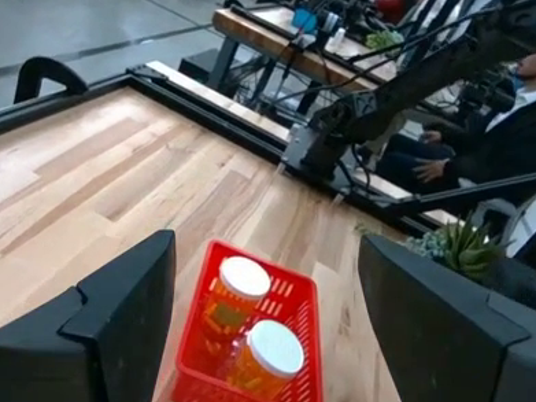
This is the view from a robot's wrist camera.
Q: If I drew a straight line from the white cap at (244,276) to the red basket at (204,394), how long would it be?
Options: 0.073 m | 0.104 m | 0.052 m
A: 0.104 m
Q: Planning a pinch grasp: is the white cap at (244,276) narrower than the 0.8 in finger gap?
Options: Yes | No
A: No
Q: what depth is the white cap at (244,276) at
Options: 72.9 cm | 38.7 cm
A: 38.7 cm
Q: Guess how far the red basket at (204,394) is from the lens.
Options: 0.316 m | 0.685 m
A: 0.316 m
